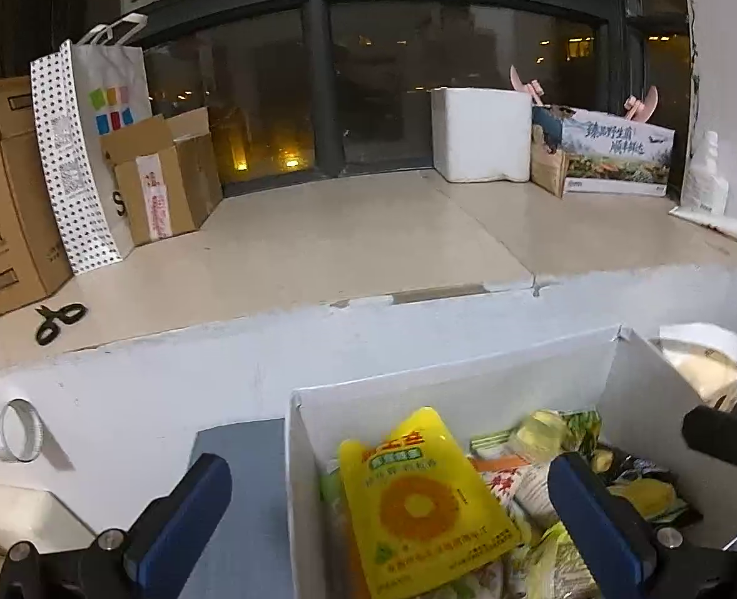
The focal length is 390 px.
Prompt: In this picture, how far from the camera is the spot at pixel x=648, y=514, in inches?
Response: approx. 7.1in

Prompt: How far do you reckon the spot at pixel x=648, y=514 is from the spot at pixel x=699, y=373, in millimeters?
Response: approx. 169mm

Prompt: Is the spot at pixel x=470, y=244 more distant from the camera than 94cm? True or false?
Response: false

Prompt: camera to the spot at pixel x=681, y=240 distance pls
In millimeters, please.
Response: approx. 426mm

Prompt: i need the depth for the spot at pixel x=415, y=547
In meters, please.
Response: approx. 0.178m

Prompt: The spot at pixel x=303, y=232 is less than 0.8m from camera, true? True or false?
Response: true

